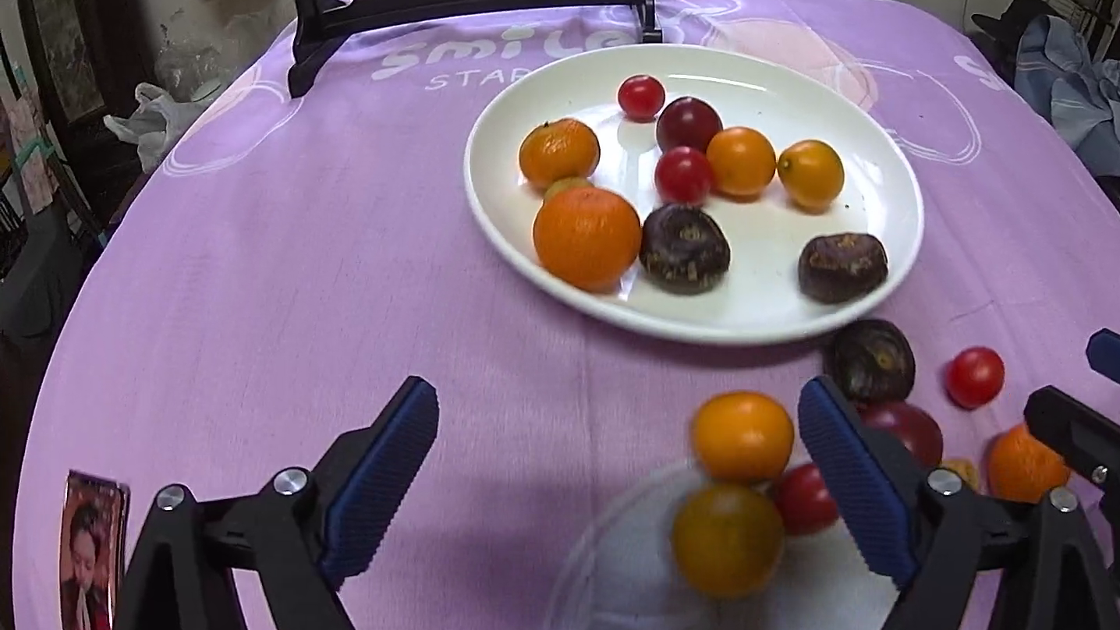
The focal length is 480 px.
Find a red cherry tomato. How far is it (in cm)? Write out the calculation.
Location: (682, 171)
Edge pixels: (654, 172), (712, 177)
Apparent size = sqrt((712 - 654)^2 + (177 - 172)^2) = 58 px
Real size: about 3.0 cm
Distance from the camera = focal length * real size / apparent size = 480 * 3.0 / 58 = 24.8 cm
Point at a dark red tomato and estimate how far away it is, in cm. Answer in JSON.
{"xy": [976, 372], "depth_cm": 17.0}
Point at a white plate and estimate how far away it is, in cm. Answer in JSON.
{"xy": [760, 305], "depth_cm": 21.1}
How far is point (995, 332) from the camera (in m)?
0.205
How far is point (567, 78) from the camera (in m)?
0.313
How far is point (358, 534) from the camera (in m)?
0.066
